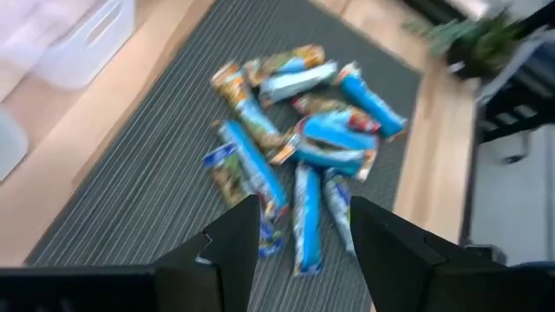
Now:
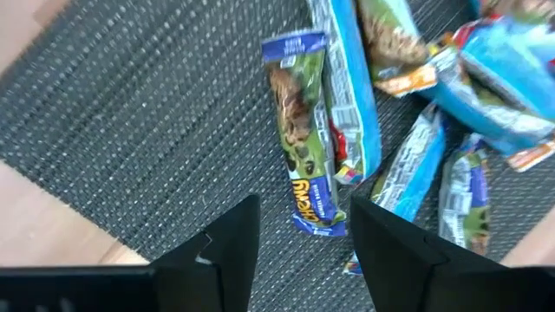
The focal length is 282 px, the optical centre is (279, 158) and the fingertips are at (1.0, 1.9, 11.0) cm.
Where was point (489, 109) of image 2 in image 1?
[330, 154]
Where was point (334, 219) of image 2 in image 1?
[274, 237]
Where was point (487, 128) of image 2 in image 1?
[334, 163]
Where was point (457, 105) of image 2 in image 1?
[313, 157]
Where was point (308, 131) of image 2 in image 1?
[242, 194]
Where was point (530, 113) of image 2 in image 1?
[350, 149]
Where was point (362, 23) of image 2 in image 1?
[250, 134]
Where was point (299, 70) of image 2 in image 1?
[227, 165]
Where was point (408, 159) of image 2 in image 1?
[301, 191]
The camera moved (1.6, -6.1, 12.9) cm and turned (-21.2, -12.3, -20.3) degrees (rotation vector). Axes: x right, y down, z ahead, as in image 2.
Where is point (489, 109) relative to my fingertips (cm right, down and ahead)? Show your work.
Same point in image 1: (330, 154)
Lens distortion: small
Without the rotation = (330, 154) rotated by (21.2, 12.3, 20.3) degrees = (419, 75)
Disparity in x = 419 - 489 = -70 px
Pixels from centre = 419 - 279 = 140 px
Depth = (focal length × move right - pixels from centre × move ahead) / disparity = (282 × 1.6 - 140 × 12.9) / (-70) = (451.2 - 1806) / (-70) = -1354.8 / (-70) = 19.4 cm
Right of the camera ≈ 14.6 cm
Down from the camera ≈ -3.4 cm
Offset = (right, down, depth) - fingertips = (14.6, -3.4, 19.4) - (1.0, 1.9, 11.0) = (13.6, -5.3, 8.4) cm
Between the fingers? no
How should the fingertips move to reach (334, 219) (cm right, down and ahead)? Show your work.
Same point in image 1: (274, 237)
Lens distortion: small
Without the rotation = (274, 237) rotated by (21.2, 12.3, 20.3) degrees = (325, 137)
Disparity in y = 137 - 219 = -82 px
Pixels from centre = 137 - 158 = -21 px
Depth = (focal length × move down - pixels from centre × move ahead) / disparity = (282 × (-6.1) - (-21) × 12.9) / (-82) = (-1720.2 - (-270.9)) / (-82) = -1449.3 / (-82) = 17.7 cm
Right of the camera = (x - centre x) × depth / focal length = (334 - 279) × 17.7 / 282 = 3.5 cm
Down from the camera = (y - centre y) × depth / focal length = (219 - 158) × 17.7 / 282 = 3.8 cm
Offset = (right, down, depth) - fingertips = (3.5, 3.8, 17.7) - (1.0, 1.9, 11.0) = (2.5, 1.9, 6.7) cm
Between the fingers? no
